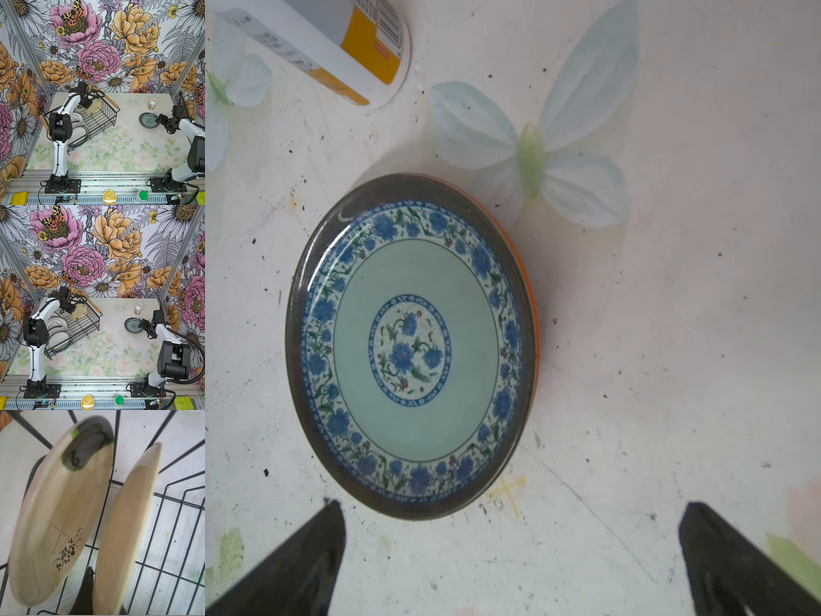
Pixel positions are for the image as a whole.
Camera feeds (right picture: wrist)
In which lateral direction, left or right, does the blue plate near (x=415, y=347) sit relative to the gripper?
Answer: The blue plate near (x=415, y=347) lies to the gripper's left.
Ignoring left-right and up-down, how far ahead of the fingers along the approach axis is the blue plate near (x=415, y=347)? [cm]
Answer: Measured along the approach axis, the fingertips are short of the blue plate near (x=415, y=347) by 9.2 centimeters.
